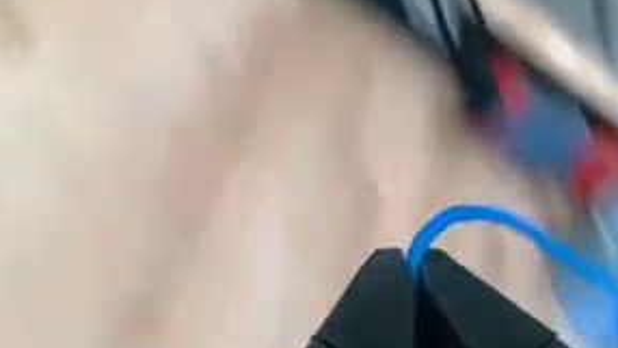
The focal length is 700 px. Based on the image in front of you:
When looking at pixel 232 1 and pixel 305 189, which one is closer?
pixel 305 189

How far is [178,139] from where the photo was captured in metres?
0.393

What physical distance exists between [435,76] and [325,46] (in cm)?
11.0

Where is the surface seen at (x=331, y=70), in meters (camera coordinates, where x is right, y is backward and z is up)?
(0.017, -0.497, 0.074)

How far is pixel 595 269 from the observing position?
1.619 feet

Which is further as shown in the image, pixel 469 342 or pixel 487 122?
pixel 487 122

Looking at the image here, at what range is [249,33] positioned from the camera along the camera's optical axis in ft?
1.537

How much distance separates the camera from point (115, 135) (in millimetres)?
372

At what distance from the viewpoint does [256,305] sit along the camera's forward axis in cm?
36.8

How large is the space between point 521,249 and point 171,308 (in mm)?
287

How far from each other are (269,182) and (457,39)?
24.5 cm

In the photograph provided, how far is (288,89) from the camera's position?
18.16 inches

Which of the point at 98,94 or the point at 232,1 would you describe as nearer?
the point at 98,94

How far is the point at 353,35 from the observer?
0.530 meters

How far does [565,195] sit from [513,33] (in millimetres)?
175

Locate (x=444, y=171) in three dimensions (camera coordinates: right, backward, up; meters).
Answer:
(0.101, -0.511, 0.002)

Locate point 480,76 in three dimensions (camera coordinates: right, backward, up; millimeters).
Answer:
(140, -556, 79)

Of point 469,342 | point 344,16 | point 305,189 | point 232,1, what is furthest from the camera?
point 344,16

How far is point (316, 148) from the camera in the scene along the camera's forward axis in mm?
451

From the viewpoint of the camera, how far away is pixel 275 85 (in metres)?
0.457

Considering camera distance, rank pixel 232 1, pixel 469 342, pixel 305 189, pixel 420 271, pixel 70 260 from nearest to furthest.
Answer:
1. pixel 469 342
2. pixel 420 271
3. pixel 70 260
4. pixel 305 189
5. pixel 232 1

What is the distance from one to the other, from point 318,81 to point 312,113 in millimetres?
31

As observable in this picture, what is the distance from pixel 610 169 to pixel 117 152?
41.2 centimetres
